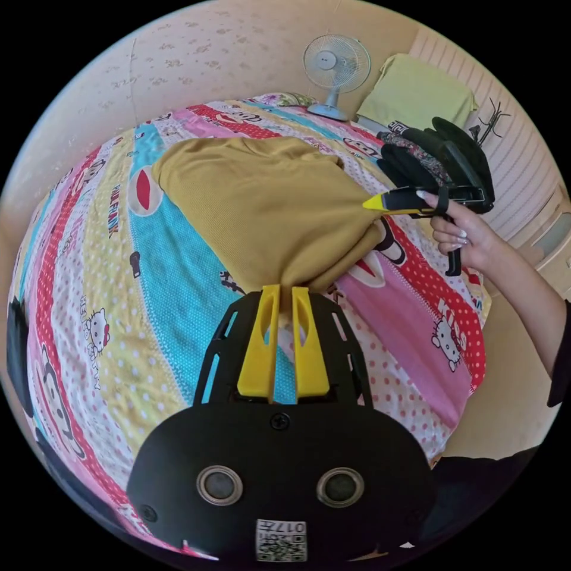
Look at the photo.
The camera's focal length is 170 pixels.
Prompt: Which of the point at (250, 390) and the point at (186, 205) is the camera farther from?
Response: the point at (186, 205)

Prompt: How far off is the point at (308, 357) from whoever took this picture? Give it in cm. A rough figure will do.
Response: roughly 8 cm

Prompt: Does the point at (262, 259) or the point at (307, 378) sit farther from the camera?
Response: the point at (262, 259)

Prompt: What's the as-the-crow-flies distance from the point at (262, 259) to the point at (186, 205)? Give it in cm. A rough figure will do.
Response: roughly 12 cm

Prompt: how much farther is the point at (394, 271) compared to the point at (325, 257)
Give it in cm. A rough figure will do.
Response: roughly 5 cm

